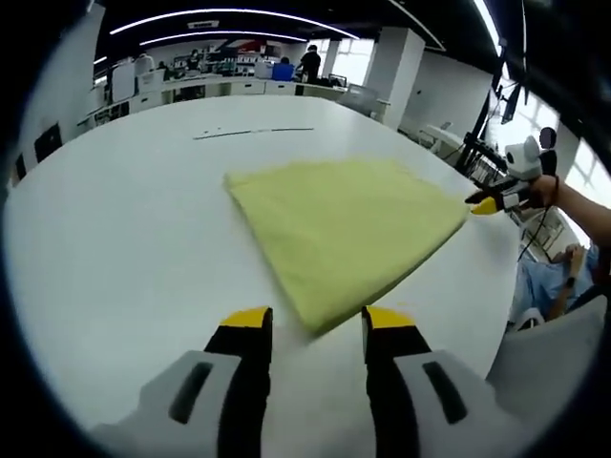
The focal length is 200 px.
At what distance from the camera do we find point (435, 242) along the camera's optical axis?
23.7 cm

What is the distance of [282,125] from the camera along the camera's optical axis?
0.469 metres

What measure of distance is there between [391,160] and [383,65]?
4.381 meters

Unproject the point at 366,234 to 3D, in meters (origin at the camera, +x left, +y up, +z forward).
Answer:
(-0.057, -0.010, 0.220)

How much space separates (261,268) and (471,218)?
1.310 feet

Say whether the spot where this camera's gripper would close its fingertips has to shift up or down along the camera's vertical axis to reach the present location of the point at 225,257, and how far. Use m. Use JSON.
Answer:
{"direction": "up", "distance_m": 0.021}

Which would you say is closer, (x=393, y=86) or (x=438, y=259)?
(x=438, y=259)

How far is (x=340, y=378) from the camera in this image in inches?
4.35

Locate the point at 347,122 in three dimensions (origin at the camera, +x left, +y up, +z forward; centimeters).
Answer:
(-11.5, 35.5, 63.0)

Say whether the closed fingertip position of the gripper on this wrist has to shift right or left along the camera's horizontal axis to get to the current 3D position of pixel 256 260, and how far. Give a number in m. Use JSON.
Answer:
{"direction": "left", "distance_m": 0.050}

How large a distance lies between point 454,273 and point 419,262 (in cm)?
5.9

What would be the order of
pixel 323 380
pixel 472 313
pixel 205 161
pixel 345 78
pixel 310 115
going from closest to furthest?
1. pixel 323 380
2. pixel 472 313
3. pixel 205 161
4. pixel 310 115
5. pixel 345 78

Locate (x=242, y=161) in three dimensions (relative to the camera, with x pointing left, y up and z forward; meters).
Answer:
(0.115, 0.101, 0.298)

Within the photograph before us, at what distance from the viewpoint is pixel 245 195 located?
9.09 inches

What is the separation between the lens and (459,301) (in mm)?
172

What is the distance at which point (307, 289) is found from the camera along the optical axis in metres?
0.159

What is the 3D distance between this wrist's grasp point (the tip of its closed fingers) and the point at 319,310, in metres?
0.029

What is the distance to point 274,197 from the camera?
0.770ft

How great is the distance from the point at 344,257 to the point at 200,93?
5.008 metres

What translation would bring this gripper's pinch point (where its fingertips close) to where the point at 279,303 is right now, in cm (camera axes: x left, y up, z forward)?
(2.5, -1.1, 2.3)

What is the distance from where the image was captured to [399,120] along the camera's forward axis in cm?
393.9

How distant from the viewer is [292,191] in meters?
0.248

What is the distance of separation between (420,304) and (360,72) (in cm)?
575.9

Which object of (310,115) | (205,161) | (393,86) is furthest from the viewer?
(393,86)

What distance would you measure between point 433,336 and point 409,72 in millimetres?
4837

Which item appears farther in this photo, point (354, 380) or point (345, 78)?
point (345, 78)

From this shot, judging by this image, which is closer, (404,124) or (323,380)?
(323,380)
